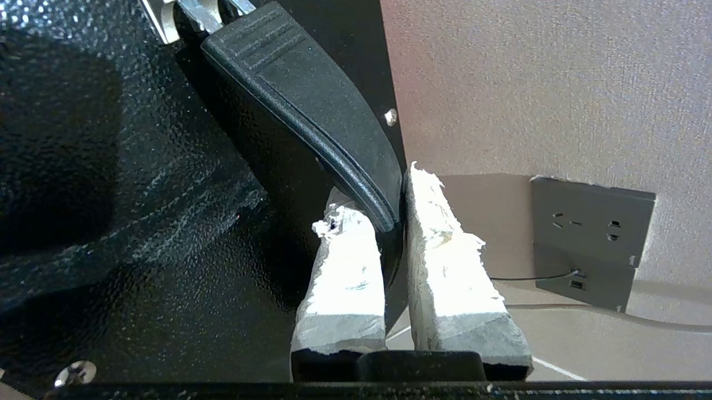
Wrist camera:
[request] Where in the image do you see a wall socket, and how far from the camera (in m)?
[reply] (589, 233), 0.33 metres
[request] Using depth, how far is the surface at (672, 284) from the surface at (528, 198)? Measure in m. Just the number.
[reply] 0.14
